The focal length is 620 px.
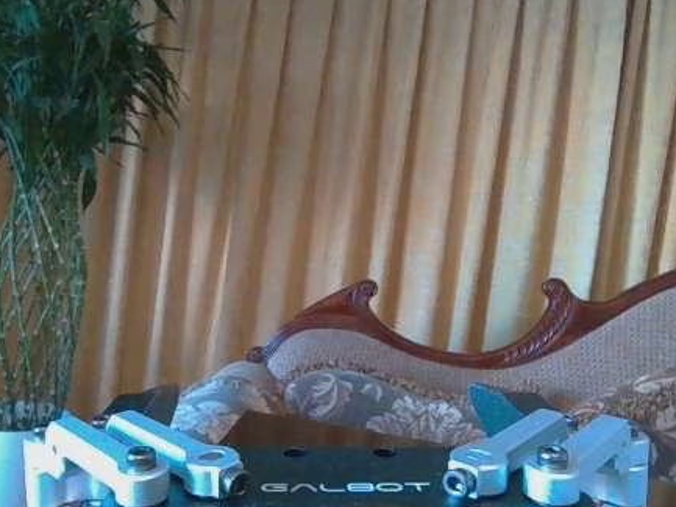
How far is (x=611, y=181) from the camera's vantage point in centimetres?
235.3

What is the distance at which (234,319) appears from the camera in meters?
2.481

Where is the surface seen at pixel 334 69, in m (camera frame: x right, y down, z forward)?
(-0.015, -0.727, 2.424)

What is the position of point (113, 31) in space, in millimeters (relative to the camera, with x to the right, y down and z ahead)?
(-667, -659, 1772)

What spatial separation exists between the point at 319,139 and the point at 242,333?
83.7cm

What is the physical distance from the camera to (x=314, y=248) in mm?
2453

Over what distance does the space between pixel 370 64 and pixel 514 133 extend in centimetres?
61.1

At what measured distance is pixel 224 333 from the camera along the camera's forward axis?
2482 millimetres

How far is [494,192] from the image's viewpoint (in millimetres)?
2396

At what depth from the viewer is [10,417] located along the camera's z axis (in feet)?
6.042

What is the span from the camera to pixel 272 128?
2447 millimetres

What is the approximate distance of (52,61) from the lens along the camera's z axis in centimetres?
169.8

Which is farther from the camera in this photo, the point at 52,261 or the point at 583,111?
the point at 583,111

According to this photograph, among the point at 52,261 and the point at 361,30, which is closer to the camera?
the point at 52,261

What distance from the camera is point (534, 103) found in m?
2.369

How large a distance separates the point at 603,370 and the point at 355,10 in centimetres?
158.6

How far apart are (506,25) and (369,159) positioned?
0.722m

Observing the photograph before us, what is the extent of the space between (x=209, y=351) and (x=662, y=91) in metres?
2.007

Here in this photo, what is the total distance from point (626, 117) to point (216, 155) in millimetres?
1580

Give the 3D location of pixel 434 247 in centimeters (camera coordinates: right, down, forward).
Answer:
(36.9, -2.4, 239.9)
